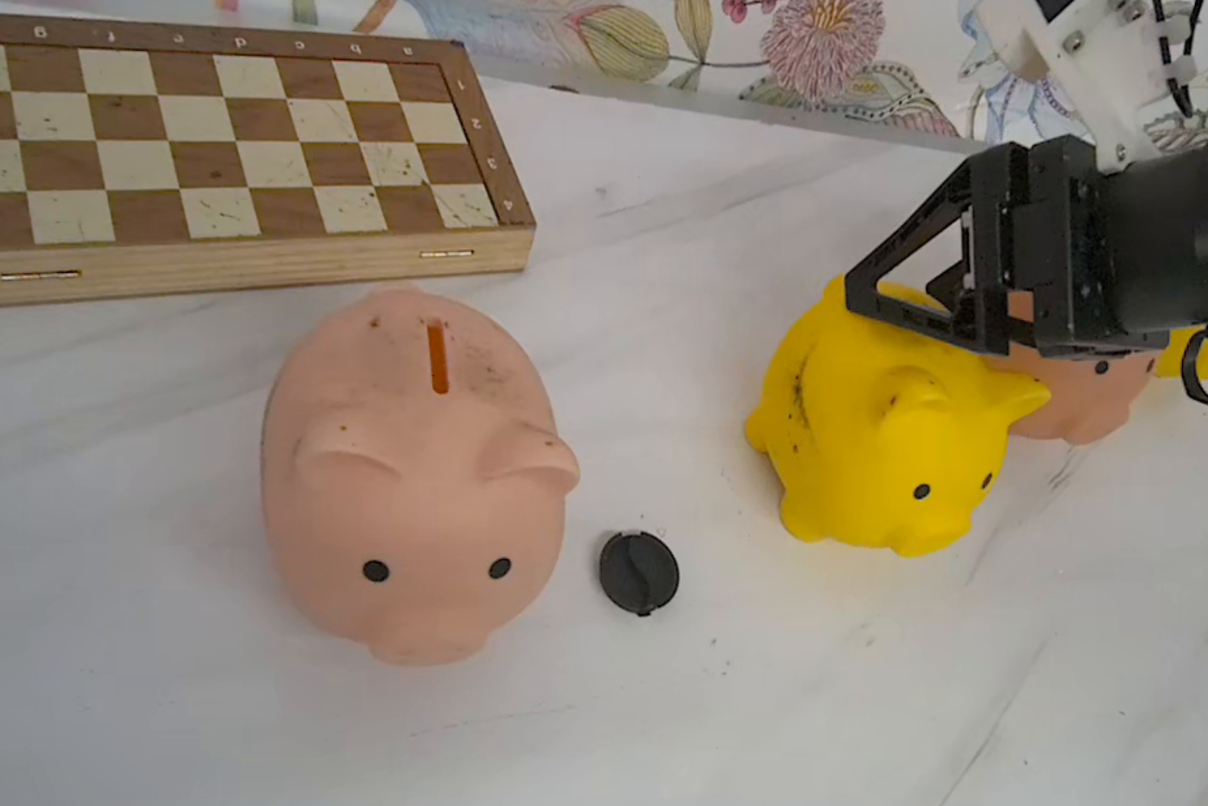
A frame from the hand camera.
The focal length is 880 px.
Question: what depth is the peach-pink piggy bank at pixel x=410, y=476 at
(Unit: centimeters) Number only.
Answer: 25.1

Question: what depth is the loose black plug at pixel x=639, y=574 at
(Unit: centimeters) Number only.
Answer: 37.4

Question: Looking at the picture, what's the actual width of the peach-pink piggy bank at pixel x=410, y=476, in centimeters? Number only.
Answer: 9.8

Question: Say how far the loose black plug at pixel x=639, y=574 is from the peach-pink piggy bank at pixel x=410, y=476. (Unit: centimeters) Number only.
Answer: 14.0

